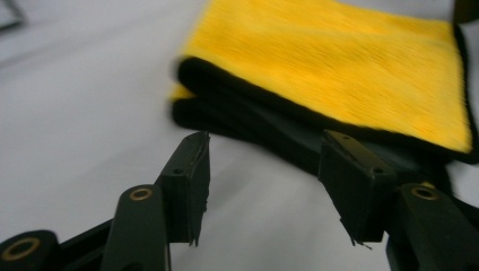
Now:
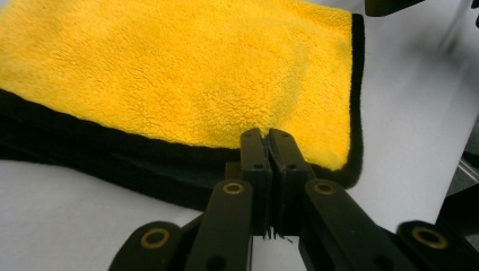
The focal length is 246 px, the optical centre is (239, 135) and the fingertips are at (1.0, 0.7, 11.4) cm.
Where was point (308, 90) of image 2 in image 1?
[426, 88]
